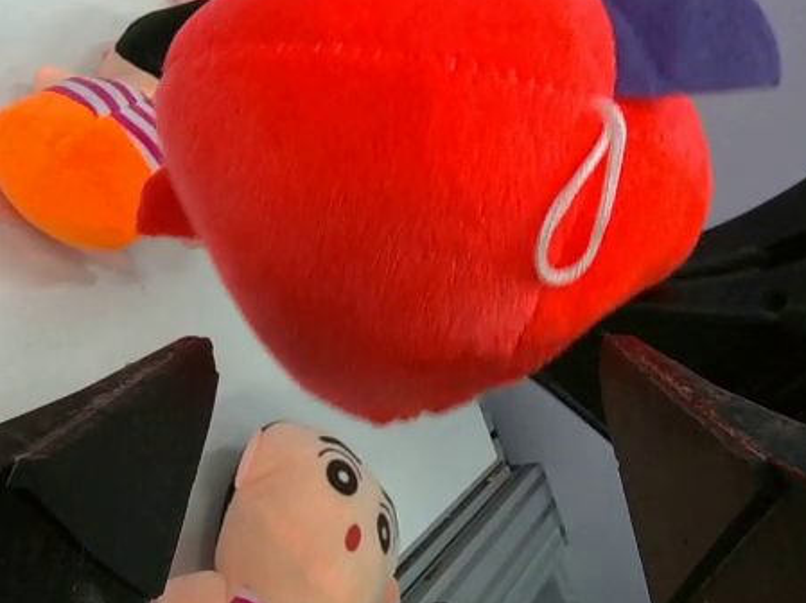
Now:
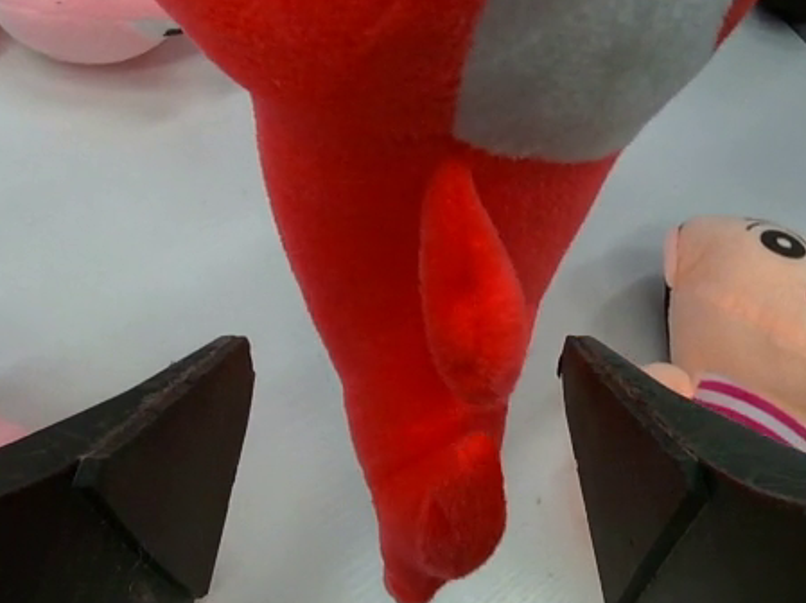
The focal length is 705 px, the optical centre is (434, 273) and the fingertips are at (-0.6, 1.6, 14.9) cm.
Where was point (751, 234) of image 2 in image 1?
[320, 460]
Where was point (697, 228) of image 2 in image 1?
[278, 438]
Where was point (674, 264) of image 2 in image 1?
[247, 466]
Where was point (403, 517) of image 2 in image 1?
out of view
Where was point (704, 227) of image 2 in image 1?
[285, 439]
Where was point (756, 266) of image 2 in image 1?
[315, 497]
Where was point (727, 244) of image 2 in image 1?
[298, 466]
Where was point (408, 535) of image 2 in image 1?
out of view
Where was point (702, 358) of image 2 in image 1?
[243, 572]
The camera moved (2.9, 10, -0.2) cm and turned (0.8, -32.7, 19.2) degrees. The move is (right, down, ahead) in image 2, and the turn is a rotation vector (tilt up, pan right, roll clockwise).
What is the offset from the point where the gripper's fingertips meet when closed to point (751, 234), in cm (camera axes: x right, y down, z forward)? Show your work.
Match in image 1: (320, 460)
Lens distortion: small
Without the rotation = (320, 460) rotated by (-0.8, 32.7, -19.2) degrees = (815, 447)
Shift in y = 447 - 234 = 213 px
Pixels from centre = 447 - 273 = 174 px
Depth = (focal length * move down - pixels from centre * move ahead) / shift = (705 * 10 - 174 * (-0.2)) / 213 = (7050 - (-34.8)) / 213 = 7084.8 / 213 = 33.3 cm
Right of the camera = (x - centre x) * depth / focal length = (751 - 434) * 33.3 / 705 = 15.0 cm
Down from the camera = (y - centre y) * depth / focal length = (234 - 273) * 33.3 / 705 = -1.8 cm
Offset = (right, down, depth) - fingertips = (15.0, -1.8, 33.3) - (-0.6, 1.6, 14.9) = (15.6, -3.4, 18.4) cm
Between the fingers? no
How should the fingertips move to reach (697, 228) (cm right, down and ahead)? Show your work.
Match in image 1: (278, 438)
Lens distortion: small
Without the rotation = (278, 438) rotated by (-0.8, 32.7, -19.2) degrees = (758, 433)
Shift in y = 433 - 228 = 205 px
Pixels from centre = 433 - 273 = 160 px
Depth = (focal length * move down - pixels from centre * move ahead) / shift = (705 * 10 - 160 * (-0.2)) / 205 = (7050 - (-32)) / 205 = 7082 / 205 = 34.5 cm
Right of the camera = (x - centre x) * depth / focal length = (697 - 434) * 34.5 / 705 = 12.9 cm
Down from the camera = (y - centre y) * depth / focal length = (228 - 273) * 34.5 / 705 = -2.2 cm
Offset = (right, down, depth) - fingertips = (12.9, -2.2, 34.5) - (-0.6, 1.6, 14.9) = (13.5, -3.8, 19.6) cm
Between the fingers? no
